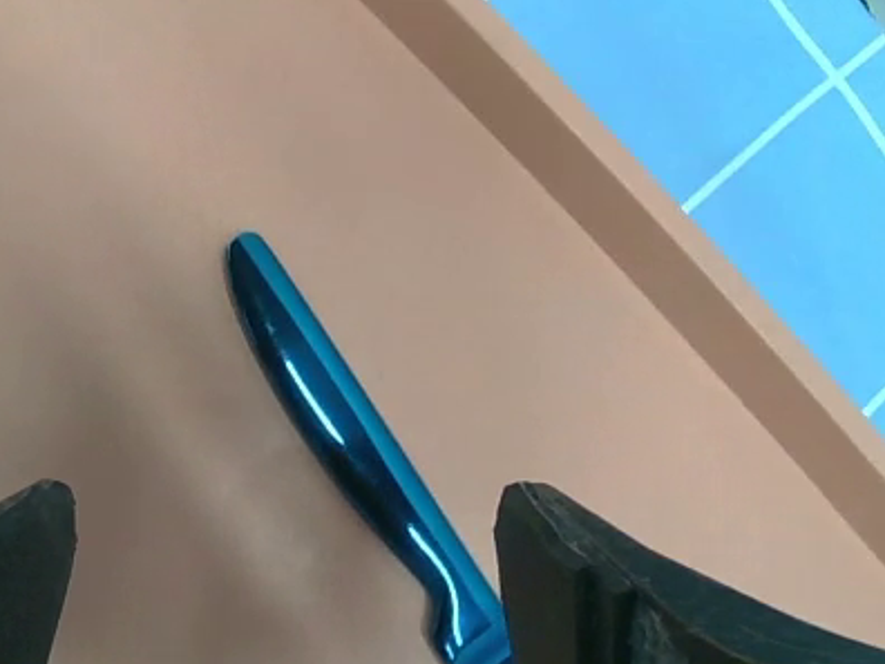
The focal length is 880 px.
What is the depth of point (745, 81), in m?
0.253
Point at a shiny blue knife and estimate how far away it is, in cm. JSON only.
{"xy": [334, 412], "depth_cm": 20.1}
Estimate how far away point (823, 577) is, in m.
0.228
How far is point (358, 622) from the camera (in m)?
0.204
